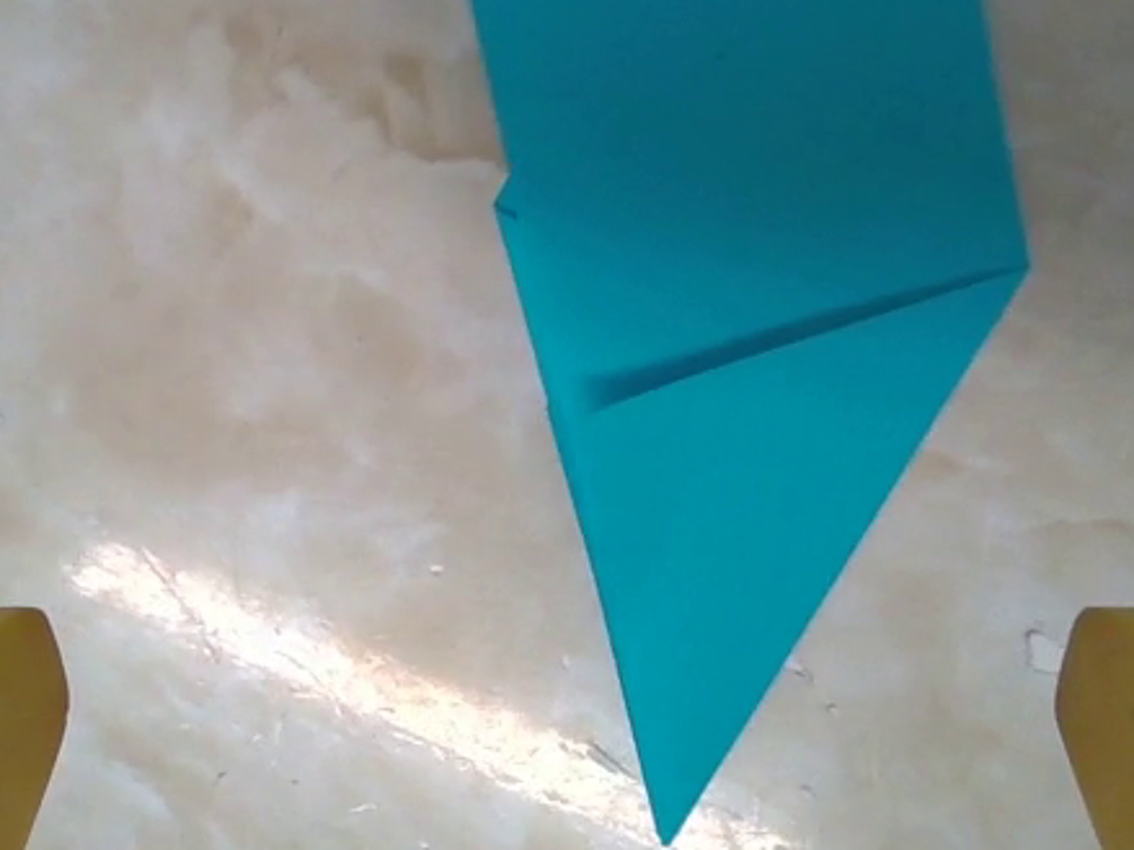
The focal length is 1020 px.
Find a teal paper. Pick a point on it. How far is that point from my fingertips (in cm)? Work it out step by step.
Where the fingertips would meet: pixel (565, 661), depth ≈ 9.3 cm
Teal paper: pixel (760, 226), depth ≈ 19.1 cm
Ahead = object depth - fingertip depth = 19.1 - 9.3 = 9.8 cm
Right of the fingertips ≈ 3.7 cm
Down from the fingertips ≈ -4.5 cm
Distance = sqrt(ahead^2 + right^2 + down^2) = sqrt(9.8^2 + 3.7^2 + (-4.5)^2) = 11.4 cm
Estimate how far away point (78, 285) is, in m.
0.223
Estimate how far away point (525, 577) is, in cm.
21.2
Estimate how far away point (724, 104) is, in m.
0.186
